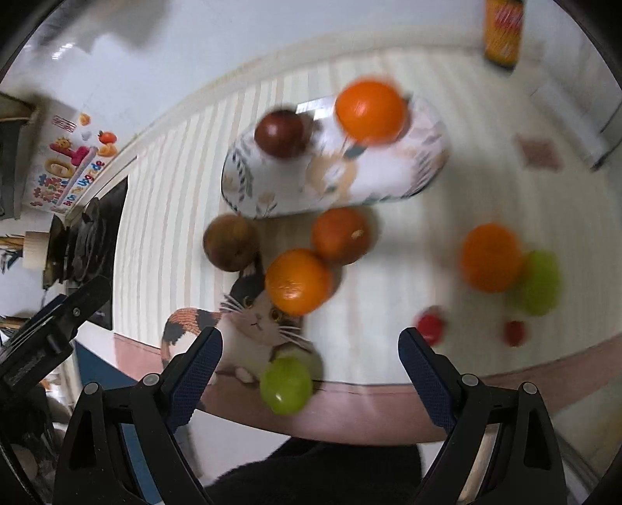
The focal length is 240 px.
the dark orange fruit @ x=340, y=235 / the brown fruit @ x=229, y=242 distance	11.5 centimetres
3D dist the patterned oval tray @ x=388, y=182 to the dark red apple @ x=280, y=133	12.8 centimetres
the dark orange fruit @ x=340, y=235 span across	5.7 centimetres
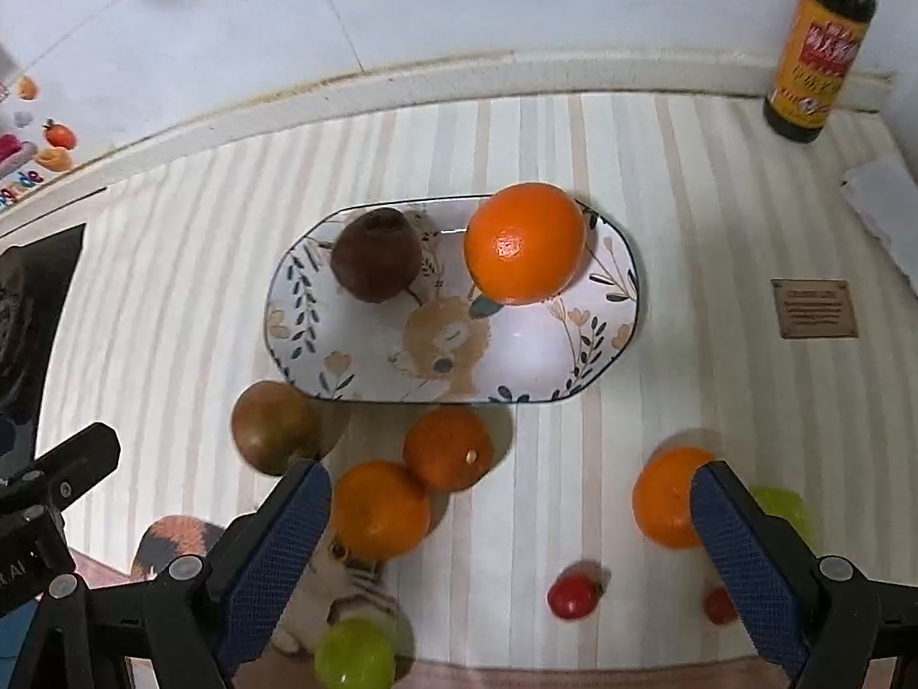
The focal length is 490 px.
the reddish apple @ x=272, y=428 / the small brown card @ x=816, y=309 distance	40.3 centimetres
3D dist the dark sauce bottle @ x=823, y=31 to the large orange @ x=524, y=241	29.4 centimetres
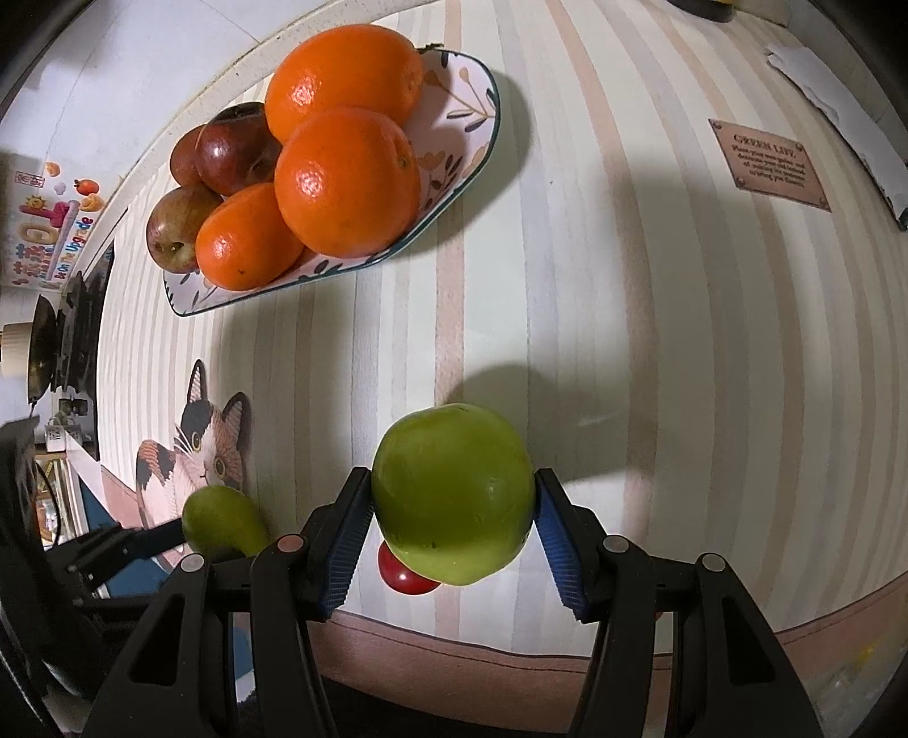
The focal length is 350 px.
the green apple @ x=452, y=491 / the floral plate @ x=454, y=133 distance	16.2 centimetres
